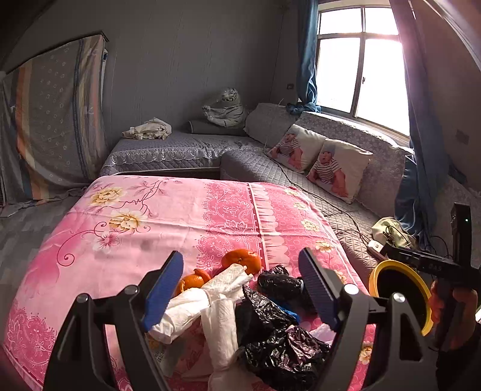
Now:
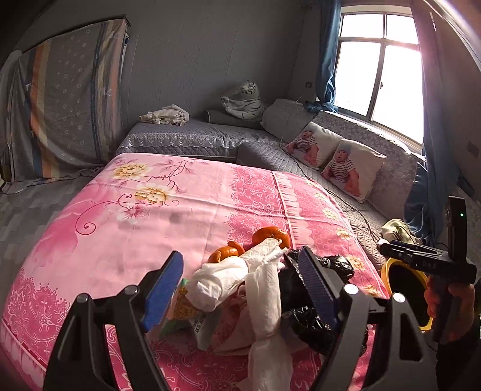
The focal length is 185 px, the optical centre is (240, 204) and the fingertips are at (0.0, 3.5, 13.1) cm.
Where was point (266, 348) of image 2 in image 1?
[222, 380]
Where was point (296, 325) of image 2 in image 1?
[247, 363]
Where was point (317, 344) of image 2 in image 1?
[270, 380]
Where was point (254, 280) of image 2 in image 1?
[206, 316]
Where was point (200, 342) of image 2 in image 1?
[164, 370]
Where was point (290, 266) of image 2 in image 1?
[248, 299]
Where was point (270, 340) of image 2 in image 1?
[226, 373]
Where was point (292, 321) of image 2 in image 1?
[244, 358]
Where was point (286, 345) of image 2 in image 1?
[245, 376]
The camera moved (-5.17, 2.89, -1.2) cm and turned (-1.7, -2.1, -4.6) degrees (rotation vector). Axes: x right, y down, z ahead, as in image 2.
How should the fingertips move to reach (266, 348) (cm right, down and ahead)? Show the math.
In image 1: (222, 380)
Lens distortion: too large to triangulate
Depth ≈ 13.6 cm
Right of the camera ≈ 2.5 cm
Down from the camera ≈ 13.8 cm
Offset = (right, down, depth) - fingertips = (2.5, 13.8, 13.6) - (0.0, 3.5, 13.1) = (2.5, 10.3, 0.5) cm
Would the fingertips close on that exact spot? no
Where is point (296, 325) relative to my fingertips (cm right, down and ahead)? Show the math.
In image 1: (247, 363)
Lens distortion: too large to triangulate
Depth ≈ 14.4 cm
Right of the camera ≈ 5.4 cm
Down from the camera ≈ 11.6 cm
Offset = (right, down, depth) - fingertips = (5.4, 11.6, 14.4) - (0.0, 3.5, 13.1) = (5.4, 8.1, 1.3) cm
Would the fingertips close on that exact spot? no
